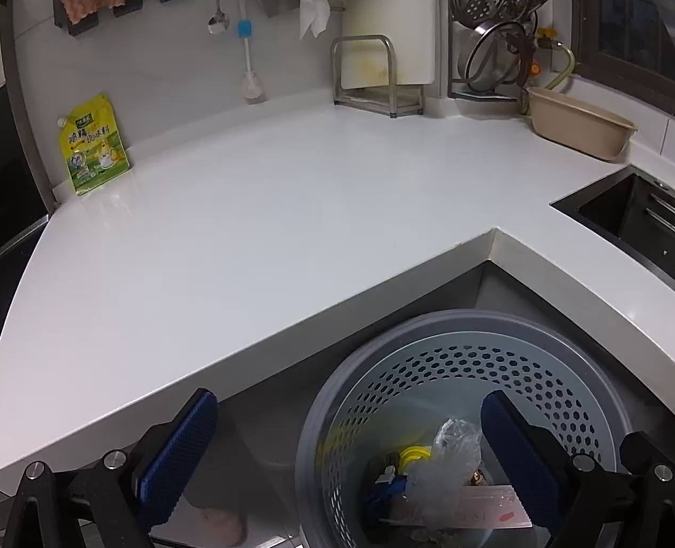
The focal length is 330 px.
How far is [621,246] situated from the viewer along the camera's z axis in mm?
233

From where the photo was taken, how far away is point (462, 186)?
0.325m

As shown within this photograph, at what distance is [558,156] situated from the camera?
42.4 cm

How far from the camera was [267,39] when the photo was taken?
564 mm

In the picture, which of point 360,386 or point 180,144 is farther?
point 180,144

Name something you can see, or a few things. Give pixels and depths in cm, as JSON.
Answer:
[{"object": "yellow-green seasoning pouch", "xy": [93, 145], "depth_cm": 47.5}, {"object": "grey perforated trash bin", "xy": [463, 364], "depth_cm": 30.5}, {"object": "cutting-board rack", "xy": [392, 86], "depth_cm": 53.5}, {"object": "white L-shaped counter", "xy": [254, 241], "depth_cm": 27.0}]

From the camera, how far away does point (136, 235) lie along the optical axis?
1.015 feet

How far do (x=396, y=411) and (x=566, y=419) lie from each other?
0.600 feet

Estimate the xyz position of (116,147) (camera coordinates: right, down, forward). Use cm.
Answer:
(-43.6, -25.7, 50.7)

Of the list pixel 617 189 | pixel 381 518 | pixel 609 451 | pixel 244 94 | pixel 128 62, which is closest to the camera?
pixel 609 451

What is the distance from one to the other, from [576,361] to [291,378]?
24.5 centimetres

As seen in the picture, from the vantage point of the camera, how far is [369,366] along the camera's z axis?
0.255 metres

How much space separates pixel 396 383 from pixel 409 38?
0.556 metres

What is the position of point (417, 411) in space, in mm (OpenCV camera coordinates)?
(92, 157, 345)

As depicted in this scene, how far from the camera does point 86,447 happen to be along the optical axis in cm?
14.4

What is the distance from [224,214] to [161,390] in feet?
0.654

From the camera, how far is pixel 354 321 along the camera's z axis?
22.3 cm

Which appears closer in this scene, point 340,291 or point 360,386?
point 340,291
